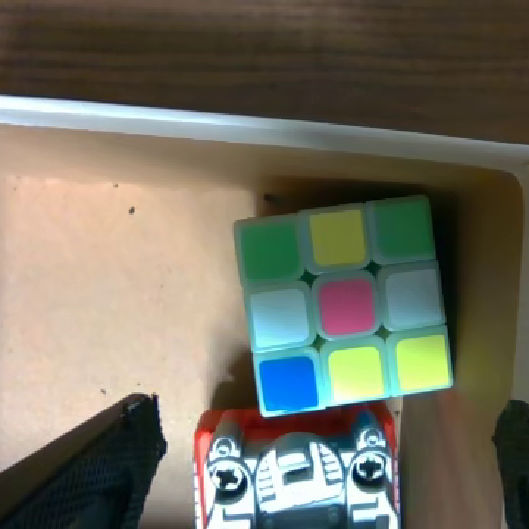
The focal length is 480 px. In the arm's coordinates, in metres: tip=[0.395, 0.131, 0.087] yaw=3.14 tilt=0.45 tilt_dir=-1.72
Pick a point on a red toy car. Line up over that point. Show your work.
Red toy car: at (297, 472)
Going straight down, the gripper lands at: (313, 389)
Gap right in the picture ≈ -0.005 m
Gap up in the picture ≈ -0.024 m
Picture right, in the arm's axes = (cos(yaw), sin(yaw)) = (cos(3.14), sin(3.14)) = (-1.000, 0.002)
Picture up, in the arm's axes = (-sin(yaw), cos(yaw)) = (-0.002, -1.000)
Move = gap right × picture right + gap up × picture up = -0.005 × (-1.000, 0.002) + (-0.024) × (-0.002, -1.000) = (0.005, 0.024) m
Goal = tip + move = (0.395, 0.131) + (0.005, 0.024) = (0.400, 0.155) m
Distance to move = √(0.005² + 0.024²) = 0.025 m
Lined up before moving (within 0.02 m)? 0.025 ≥ 0.02, so no
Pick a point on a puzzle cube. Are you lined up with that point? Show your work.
Puzzle cube: at (346, 316)
Going straight down, the gripper lands at: (313, 389)
Gap right in the picture ≈ 0.009 m
Gap up in the picture ≈ 0.021 m
Picture right, in the arm's axes = (cos(yaw), sin(yaw)) = (cos(3.14), sin(3.14)) = (-1.000, 0.002)
Picture up, in the arm's axes = (-sin(yaw), cos(yaw)) = (-0.002, -1.000)
Move = gap right × picture right + gap up × picture up = 0.009 × (-1.000, 0.002) + 0.021 × (-0.002, -1.000) = (-0.009, -0.021) m
Goal = tip + move = (0.395, 0.131) + (-0.009, -0.021) = (0.386, 0.110) m
Distance to move = √((-0.009)² + (-0.021)²) = 0.023 m
Lined up (within 0.02 m)? 0.023 ≥ 0.02, so no
